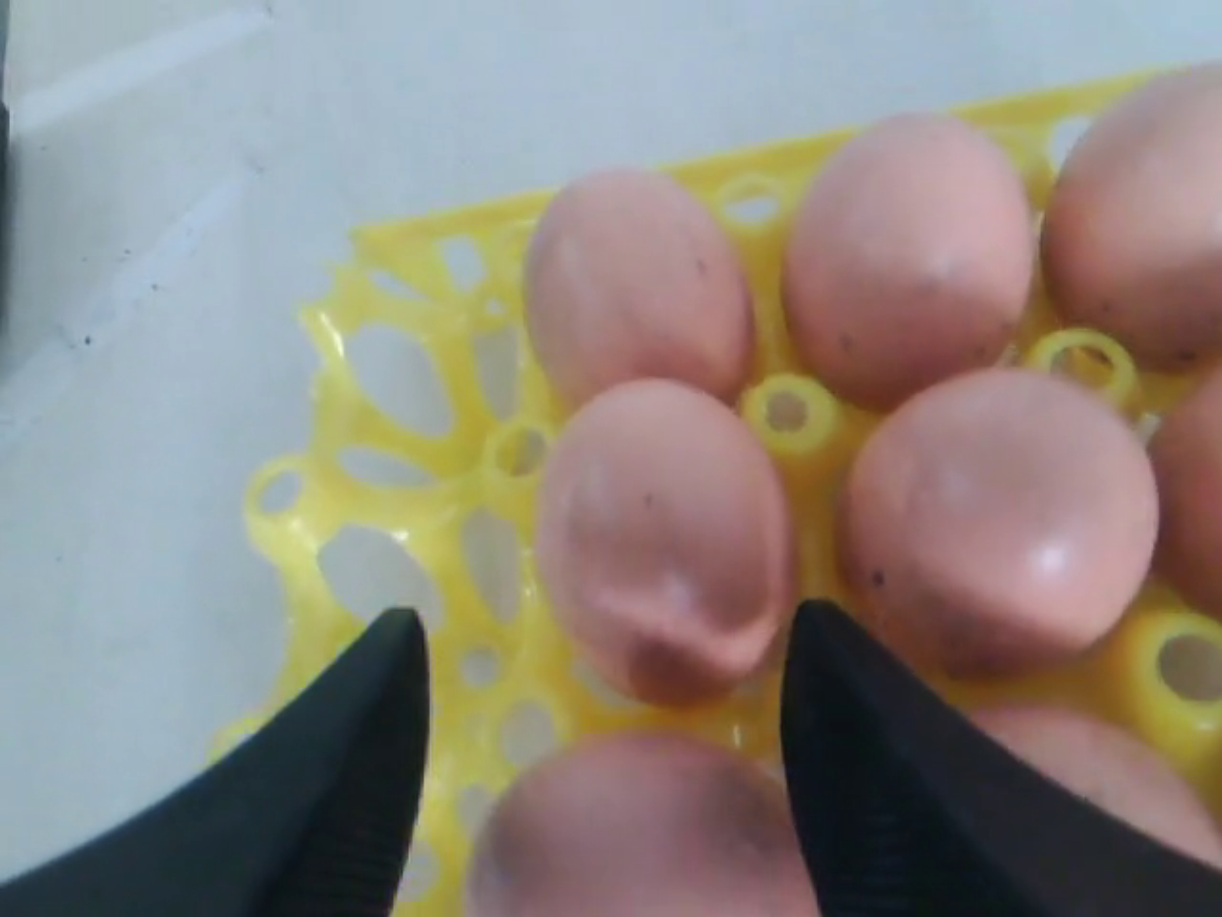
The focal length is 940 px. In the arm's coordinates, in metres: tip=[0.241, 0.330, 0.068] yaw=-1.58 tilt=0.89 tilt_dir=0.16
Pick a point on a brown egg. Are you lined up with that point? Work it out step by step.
Brown egg: at (663, 543)
Spot straight below the gripper: (632, 709)
Offset right in the picture ≈ 0.008 m
Offset up in the picture ≈ 0.018 m
Picture right, in the arm's axes = (cos(yaw), sin(yaw)) = (cos(-1.58), sin(-1.58)) = (-0.009, -1.000)
Picture up, in the arm's axes = (-sin(yaw), cos(yaw)) = (1.000, -0.009)
Move = offset right * picture right + offset up * picture up = 0.008 * (-0.009, -1.000) + 0.018 * (1.000, -0.009) = (0.018, -0.008) m
Goal = tip + move = (0.241, 0.330) + (0.018, -0.008) = (0.259, 0.322) m
Distance to move = sqrt(0.018^2 + (-0.008)^2) = 0.01970 m
Lined up (within 0.02 m)? 0.01970 < 0.02, so yes
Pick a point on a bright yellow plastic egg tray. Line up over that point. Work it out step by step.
Bright yellow plastic egg tray: at (527, 679)
Spot straight below the gripper: (632, 709)
Offset right in the picture ≈ -0.021 m
Offset up in the picture ≈ 0.009 m
Picture right, in the arm's axes = (cos(yaw), sin(yaw)) = (cos(-1.58), sin(-1.58)) = (-0.009, -1.000)
Picture up, in the arm's axes = (-sin(yaw), cos(yaw)) = (1.000, -0.009)
Move = offset right * picture right + offset up * picture up = -0.021 * (-0.009, -1.000) + 0.009 * (1.000, -0.009) = (0.009, 0.021) m
Goal = tip + move = (0.241, 0.330) + (0.009, 0.021) = (0.250, 0.351) m
Distance to move = sqrt(0.009^2 + 0.021^2) = 0.023 m
Lined up before moving (within 0.02 m)? 0.023 >= 0.02, so no
